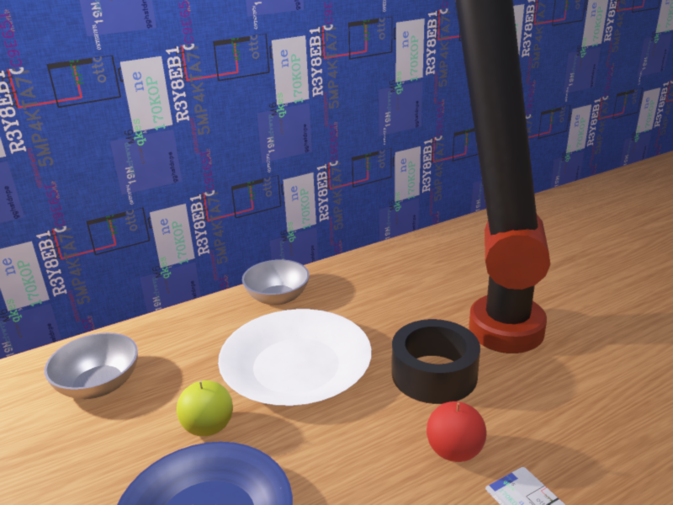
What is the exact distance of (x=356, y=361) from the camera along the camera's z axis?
0.822m

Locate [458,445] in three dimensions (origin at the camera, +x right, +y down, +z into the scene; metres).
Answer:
(0.125, 0.199, 0.659)

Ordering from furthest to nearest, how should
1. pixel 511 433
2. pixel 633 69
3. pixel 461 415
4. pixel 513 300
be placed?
pixel 633 69 → pixel 513 300 → pixel 511 433 → pixel 461 415

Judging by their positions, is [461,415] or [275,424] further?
[275,424]

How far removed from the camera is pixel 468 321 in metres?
0.914

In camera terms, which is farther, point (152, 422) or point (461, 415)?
point (152, 422)

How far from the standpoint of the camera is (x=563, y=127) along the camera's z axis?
4.929 feet

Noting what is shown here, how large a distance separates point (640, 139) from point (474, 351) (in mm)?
1164

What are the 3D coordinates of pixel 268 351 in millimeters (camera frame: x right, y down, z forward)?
(-91, 133, 864)

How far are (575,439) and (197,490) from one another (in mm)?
415

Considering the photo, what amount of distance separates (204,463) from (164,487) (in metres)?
0.046

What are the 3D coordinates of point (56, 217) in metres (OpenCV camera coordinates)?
(-0.439, -0.055, 1.005)

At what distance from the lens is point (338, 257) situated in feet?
3.578

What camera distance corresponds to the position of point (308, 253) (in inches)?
50.46

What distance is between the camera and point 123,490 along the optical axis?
2.210 ft

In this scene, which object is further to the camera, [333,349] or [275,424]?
[333,349]

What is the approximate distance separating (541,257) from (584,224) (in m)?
0.439

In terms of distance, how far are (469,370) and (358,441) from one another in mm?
157

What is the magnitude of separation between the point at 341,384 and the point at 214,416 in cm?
16.1

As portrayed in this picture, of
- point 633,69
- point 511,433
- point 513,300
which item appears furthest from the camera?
point 633,69

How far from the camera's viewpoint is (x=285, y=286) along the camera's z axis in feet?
3.302

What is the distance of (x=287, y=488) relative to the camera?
2.102ft

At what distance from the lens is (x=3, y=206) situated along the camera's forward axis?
960 mm
